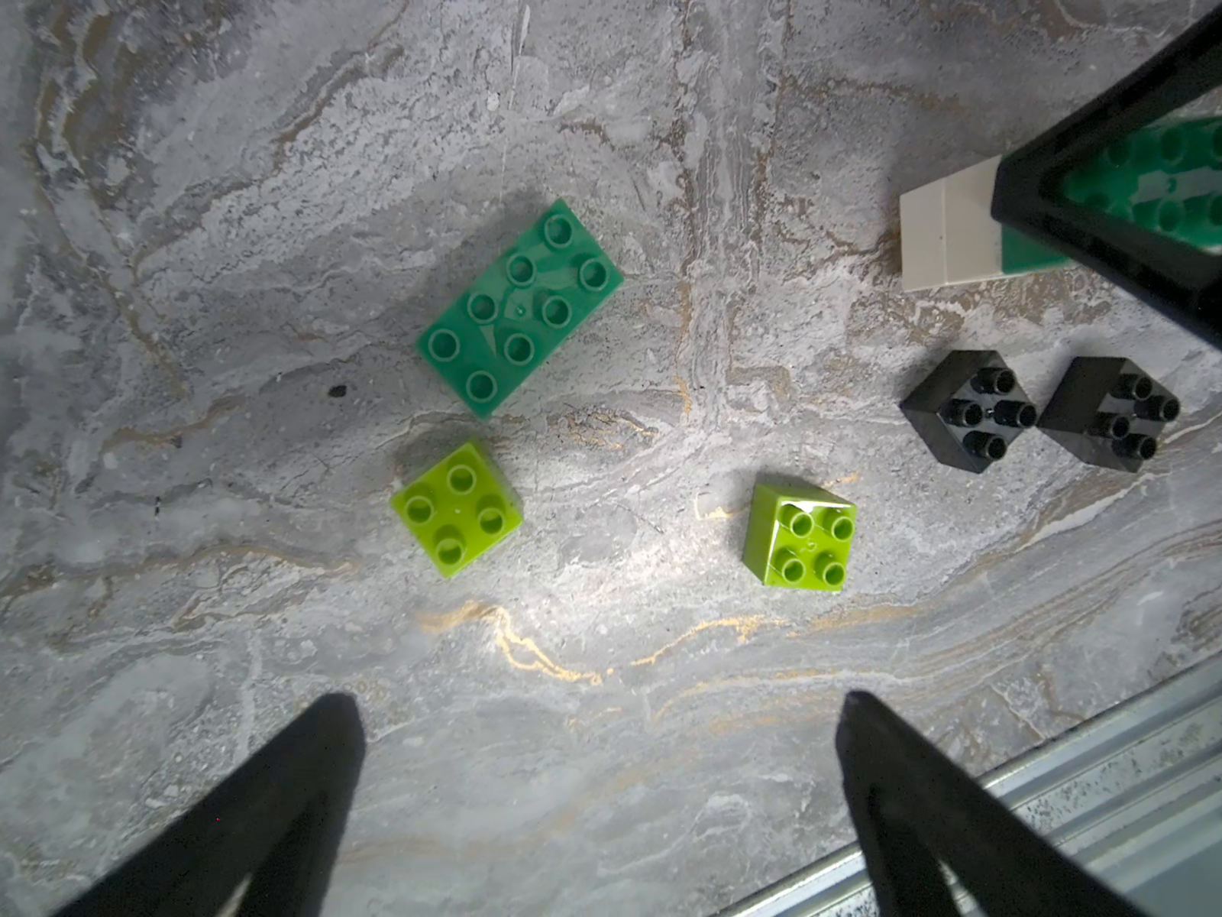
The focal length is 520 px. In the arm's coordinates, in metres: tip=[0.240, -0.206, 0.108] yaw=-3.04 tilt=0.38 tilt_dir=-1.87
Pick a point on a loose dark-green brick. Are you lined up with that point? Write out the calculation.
Loose dark-green brick: pixel (519, 311)
Going straight down, the gripper lands at: (562, 553)
Offset right in the image ≈ -0.013 m
Offset up in the image ≈ 0.079 m
Image right, in the arm's axes = (cos(yaw), sin(yaw)) = (cos(-3.04), sin(-3.04)) = (-0.995, -0.101)
Image up, in the arm's axes = (-sin(yaw), cos(yaw)) = (0.101, -0.995)
Move = offset right × image right + offset up × image up = -0.013 × (-0.995, -0.101) + 0.079 × (0.101, -0.995) = (0.021, -0.077) m
New position = tip + move = (0.240, -0.206) + (0.021, -0.077) = (0.261, -0.283) m
Length of the move = √(0.021² + (-0.077)²) = 0.080 m
Lined up (within 0.02 m)? 0.080 ≥ 0.02, so no
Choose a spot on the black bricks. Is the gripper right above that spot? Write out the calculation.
Black bricks: pixel (969, 408)
Going straight down, the gripper lands at: (562, 553)
Offset right in the image ≈ 0.145 m
Offset up in the image ≈ 0.049 m
Image right, in the arm's axes = (cos(yaw), sin(yaw)) = (cos(-3.04), sin(-3.04)) = (-0.995, -0.101)
Image up, in the arm's axes = (-sin(yaw), cos(yaw)) = (0.101, -0.995)
Move = offset right × image right + offset up × image up = 0.145 × (-0.995, -0.101) + 0.049 × (0.101, -0.995) = (-0.139, -0.063) m
New position = tip + move = (0.240, -0.206) + (-0.139, -0.063) = (0.101, -0.269) m
Length of the move = √((-0.139)² + (-0.063)²) = 0.153 m
Lined up (within 0.02 m)? 0.153 ≥ 0.02, so no
